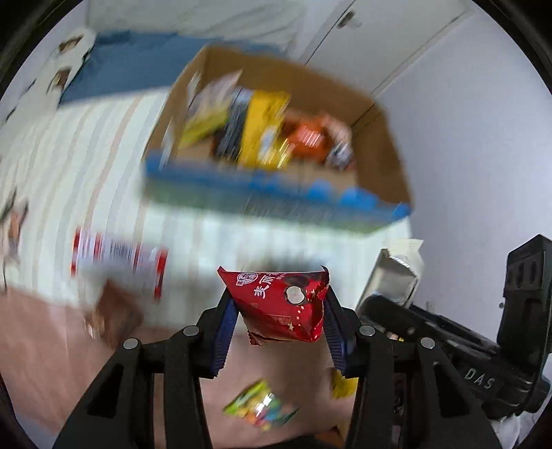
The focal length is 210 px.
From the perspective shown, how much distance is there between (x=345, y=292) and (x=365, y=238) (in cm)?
11.6

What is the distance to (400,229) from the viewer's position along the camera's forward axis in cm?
43.3

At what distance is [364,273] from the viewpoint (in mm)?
381

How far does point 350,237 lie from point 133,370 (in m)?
0.39

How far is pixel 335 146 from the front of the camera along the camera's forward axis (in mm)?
364

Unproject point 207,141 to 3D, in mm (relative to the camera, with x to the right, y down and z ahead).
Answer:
(-118, -163, 310)

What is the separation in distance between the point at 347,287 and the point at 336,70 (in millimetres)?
2266

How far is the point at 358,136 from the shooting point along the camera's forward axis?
1.268 ft

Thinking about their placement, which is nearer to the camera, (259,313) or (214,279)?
(259,313)

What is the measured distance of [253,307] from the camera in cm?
10.4

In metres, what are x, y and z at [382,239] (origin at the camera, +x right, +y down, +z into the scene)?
(0.220, 0.001, 0.409)

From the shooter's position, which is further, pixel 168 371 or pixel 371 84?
pixel 371 84

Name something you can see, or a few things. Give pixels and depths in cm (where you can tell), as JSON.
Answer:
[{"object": "striped cloth", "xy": [69, 165]}, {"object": "red snack packet", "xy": [281, 307]}, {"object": "brown packet", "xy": [114, 314]}, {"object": "colourful candy bag", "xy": [259, 407]}, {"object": "open cardboard box", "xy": [383, 152], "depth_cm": 33.0}]

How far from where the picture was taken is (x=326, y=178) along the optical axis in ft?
1.23

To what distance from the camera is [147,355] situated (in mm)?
60

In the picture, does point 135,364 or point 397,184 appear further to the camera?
point 397,184

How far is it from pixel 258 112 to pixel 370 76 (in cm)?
227.5

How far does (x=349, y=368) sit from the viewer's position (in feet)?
0.21
